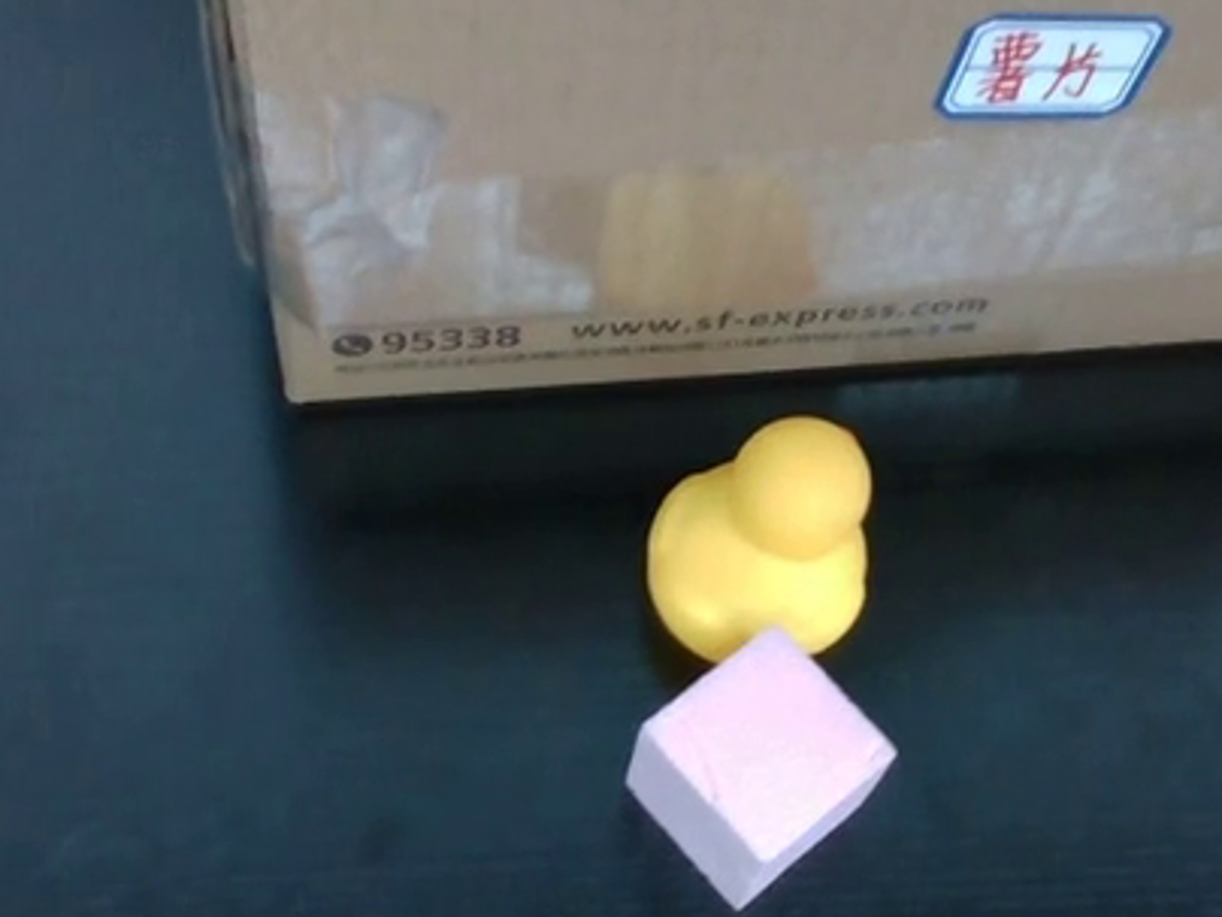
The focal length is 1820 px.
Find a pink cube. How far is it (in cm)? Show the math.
Pixel: (760, 761)
Opposite edges: (669, 838), (839, 688)
Apparent size = sqrt((839 - 669)^2 + (838 - 688)^2) = 227 px
Real size: about 4.8 cm
Distance from the camera = focal length * real size / apparent size = 1820 * 4.8 / 227 = 38.5 cm
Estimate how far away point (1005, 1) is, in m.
0.31
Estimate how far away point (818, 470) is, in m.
0.37
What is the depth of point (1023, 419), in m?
0.44
